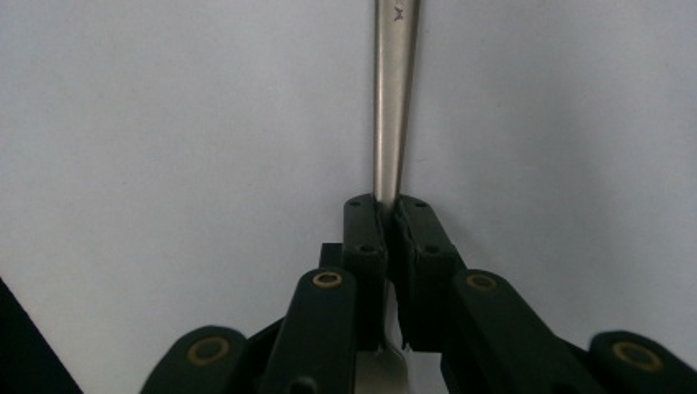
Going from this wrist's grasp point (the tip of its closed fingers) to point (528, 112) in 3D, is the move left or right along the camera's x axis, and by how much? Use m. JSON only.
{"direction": "right", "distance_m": 0.042}

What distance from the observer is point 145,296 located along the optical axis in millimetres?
110

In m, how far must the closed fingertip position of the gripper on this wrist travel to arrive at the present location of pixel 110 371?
0.098

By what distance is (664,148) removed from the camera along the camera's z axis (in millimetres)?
100

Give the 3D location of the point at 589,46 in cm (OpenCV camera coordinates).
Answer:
(6.6, -4.2, 9.7)

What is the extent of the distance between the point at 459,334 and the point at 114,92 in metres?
0.109

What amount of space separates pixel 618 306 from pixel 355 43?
11.1 centimetres

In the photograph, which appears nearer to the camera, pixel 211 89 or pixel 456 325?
pixel 456 325

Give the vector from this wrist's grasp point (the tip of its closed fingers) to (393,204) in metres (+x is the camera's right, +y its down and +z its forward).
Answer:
(0.003, -0.007, -0.021)

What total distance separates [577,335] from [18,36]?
0.608 feet

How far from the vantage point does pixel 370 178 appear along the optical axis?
100 millimetres

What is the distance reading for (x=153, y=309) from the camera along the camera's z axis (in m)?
0.110

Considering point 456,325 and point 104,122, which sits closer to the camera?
point 456,325

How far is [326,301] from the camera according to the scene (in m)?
0.063

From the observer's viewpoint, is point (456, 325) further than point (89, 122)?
No

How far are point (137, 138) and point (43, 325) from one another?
0.223 feet

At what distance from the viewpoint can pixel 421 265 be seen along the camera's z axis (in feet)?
0.234

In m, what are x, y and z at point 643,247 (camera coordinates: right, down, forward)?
(0.088, 0.014, 0.105)

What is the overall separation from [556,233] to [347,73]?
0.253 feet

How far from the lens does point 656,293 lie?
10.7 centimetres

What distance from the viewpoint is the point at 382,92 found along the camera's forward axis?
93 mm

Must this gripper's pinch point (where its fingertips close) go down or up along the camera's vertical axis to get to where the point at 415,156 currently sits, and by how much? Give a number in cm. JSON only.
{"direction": "up", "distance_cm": 2.0}

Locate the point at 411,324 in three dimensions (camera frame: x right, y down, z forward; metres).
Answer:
(0.014, 0.027, 0.075)

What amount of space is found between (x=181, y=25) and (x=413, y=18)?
63 millimetres

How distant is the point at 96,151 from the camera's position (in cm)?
10.3
